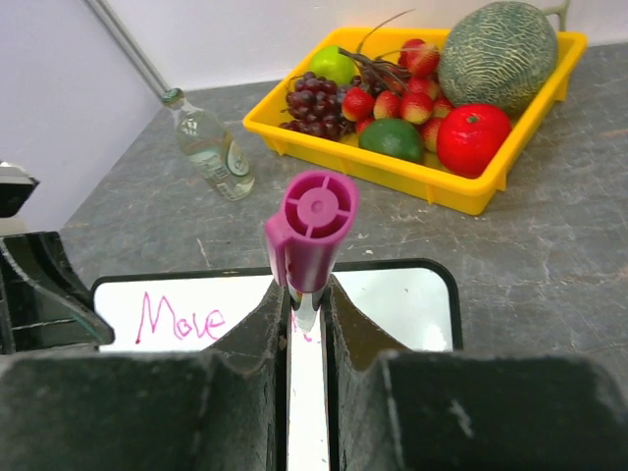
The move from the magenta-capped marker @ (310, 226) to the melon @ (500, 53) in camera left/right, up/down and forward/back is 18.8 centimetres right, 18.0 centimetres up and 31.9 centimetres forward.
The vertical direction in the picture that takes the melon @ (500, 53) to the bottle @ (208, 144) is down.
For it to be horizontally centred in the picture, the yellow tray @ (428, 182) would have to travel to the left.
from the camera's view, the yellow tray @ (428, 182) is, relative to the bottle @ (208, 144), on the right.
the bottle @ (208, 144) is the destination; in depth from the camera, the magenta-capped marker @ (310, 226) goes farther
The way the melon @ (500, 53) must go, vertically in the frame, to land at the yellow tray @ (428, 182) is down.
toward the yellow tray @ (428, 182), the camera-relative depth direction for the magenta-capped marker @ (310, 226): farther
